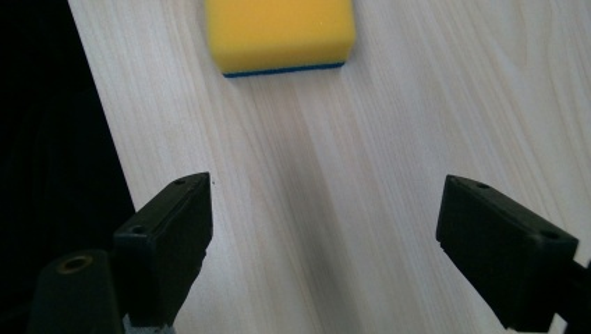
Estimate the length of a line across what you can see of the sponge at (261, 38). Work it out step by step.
Actual span ≈ 6.8 cm
Edges: (208, 38), (354, 38)
Apparent span = 354 − 208 = 146 px
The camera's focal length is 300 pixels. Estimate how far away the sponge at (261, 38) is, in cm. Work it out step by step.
Depth = focal length × actual span ÷ apparent span = 300 × 6.8 ÷ 146 = 14.0 cm
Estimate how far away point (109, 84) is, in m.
0.170
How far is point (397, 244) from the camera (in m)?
0.170
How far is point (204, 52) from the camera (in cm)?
17.1
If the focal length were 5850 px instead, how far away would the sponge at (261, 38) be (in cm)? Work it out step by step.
Depth = focal length × actual span ÷ apparent span = 5850 × 6.8 ÷ 146 = 272.5 cm
